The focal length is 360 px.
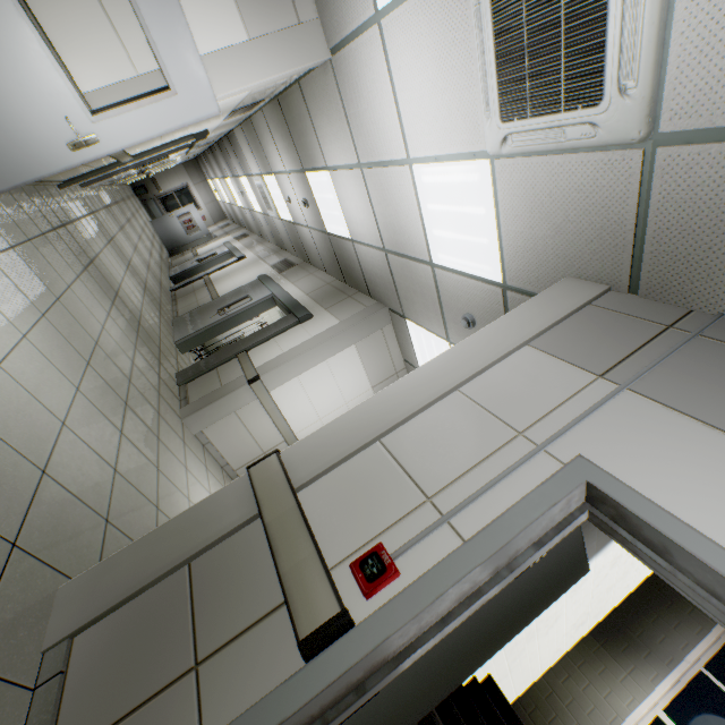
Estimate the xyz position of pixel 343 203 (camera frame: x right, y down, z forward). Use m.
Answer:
(-0.26, -2.19, 4.98)

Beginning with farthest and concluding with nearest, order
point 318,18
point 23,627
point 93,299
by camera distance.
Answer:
point 93,299 → point 318,18 → point 23,627

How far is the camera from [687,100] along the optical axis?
147cm

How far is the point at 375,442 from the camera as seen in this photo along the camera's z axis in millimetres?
1812

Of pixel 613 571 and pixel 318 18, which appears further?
pixel 613 571

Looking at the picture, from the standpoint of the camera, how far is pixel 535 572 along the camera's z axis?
1.45m

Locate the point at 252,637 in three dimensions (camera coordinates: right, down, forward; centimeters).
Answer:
(-39, 96, 127)

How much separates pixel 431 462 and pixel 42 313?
3.28m

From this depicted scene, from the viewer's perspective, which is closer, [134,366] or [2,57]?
[2,57]

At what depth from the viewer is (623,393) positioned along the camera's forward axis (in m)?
1.59

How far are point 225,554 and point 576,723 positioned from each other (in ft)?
21.2

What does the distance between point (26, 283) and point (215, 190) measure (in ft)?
53.6

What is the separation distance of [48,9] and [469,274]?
12.4 feet

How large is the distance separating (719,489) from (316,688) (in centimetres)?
142

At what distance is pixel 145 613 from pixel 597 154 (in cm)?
298

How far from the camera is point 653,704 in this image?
16.3 ft

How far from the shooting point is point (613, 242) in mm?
2029

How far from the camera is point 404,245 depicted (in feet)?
13.4

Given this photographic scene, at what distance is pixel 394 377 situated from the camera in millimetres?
6211

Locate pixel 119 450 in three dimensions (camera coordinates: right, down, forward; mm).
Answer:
(-1931, 698, 2881)

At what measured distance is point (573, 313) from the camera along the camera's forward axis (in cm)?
212

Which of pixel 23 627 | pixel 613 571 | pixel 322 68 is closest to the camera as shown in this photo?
pixel 23 627

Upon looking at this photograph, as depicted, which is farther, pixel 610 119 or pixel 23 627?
pixel 610 119
